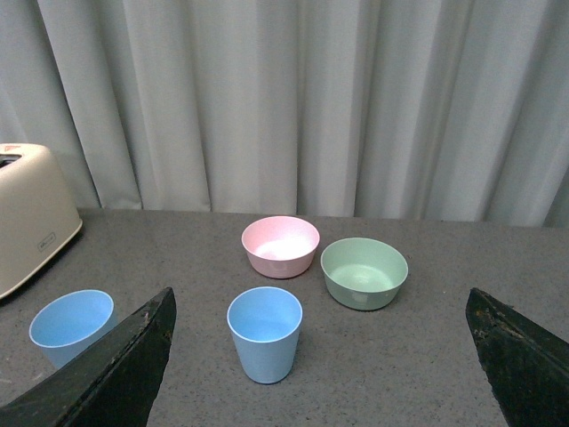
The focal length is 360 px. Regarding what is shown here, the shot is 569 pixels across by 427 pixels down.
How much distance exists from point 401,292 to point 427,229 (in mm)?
196

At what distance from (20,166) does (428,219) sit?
723 millimetres

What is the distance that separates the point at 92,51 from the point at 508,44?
64.5 centimetres

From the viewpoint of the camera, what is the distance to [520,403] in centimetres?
8.0

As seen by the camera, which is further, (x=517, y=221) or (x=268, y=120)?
(x=517, y=221)

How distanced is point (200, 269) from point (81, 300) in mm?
192

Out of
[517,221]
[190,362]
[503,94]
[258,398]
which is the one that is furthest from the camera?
[517,221]

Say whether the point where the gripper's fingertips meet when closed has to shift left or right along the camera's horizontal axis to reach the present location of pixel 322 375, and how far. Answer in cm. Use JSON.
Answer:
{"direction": "right", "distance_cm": 3.4}

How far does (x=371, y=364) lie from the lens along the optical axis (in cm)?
40.6

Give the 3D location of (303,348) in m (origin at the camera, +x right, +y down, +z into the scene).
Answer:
(0.022, 0.157, 0.426)

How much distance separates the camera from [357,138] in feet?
2.035

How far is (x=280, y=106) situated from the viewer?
588mm

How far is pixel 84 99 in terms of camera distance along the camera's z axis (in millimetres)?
580

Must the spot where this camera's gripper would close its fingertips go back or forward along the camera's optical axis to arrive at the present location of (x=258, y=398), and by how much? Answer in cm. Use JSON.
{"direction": "forward", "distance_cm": 27.0}

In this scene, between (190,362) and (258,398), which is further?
(190,362)

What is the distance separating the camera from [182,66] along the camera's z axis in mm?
560

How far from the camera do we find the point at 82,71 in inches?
21.95

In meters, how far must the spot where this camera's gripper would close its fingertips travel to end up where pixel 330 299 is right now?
0.410

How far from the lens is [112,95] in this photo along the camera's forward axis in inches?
23.84

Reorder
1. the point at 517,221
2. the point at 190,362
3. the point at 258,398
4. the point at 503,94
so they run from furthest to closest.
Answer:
the point at 517,221 > the point at 503,94 > the point at 190,362 > the point at 258,398

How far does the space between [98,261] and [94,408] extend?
0.577 m

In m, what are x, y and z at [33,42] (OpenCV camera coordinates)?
(-0.397, -0.277, 0.553)

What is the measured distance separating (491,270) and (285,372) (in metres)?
0.373

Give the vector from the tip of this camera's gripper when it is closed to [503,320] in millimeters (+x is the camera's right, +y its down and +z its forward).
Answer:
(44, 2, -17)

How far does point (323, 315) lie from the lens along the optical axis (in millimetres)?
471

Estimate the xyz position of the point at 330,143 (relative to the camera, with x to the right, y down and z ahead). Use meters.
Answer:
(0.080, -0.132, 0.629)

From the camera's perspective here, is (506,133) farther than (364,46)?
Yes
